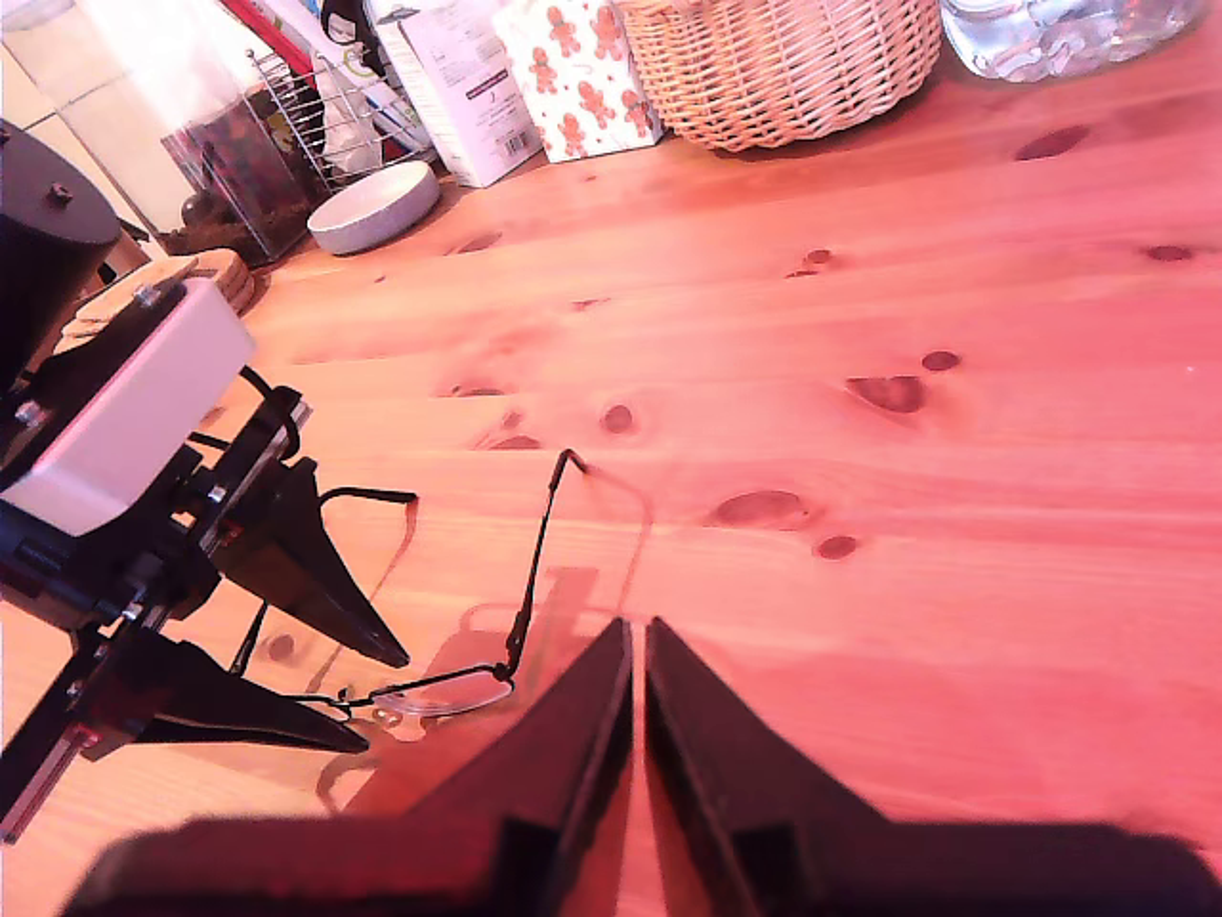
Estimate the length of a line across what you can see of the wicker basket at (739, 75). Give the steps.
Actual size ~ 19.4 cm
Opposite edges: (642, 75), (927, 75)
Apparent size = 927 - 642 = 285 px
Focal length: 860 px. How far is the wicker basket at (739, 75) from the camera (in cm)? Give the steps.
Distance from the camera = focal length * actual size / apparent size = 860 * 19.4 / 285 = 58.5 cm
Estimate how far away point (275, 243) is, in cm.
86.5
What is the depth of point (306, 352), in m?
0.650
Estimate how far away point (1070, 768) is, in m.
0.226
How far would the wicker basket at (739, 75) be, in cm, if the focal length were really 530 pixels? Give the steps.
Distance from the camera = focal length * actual size / apparent size = 530 * 19.4 / 285 = 36.1 cm
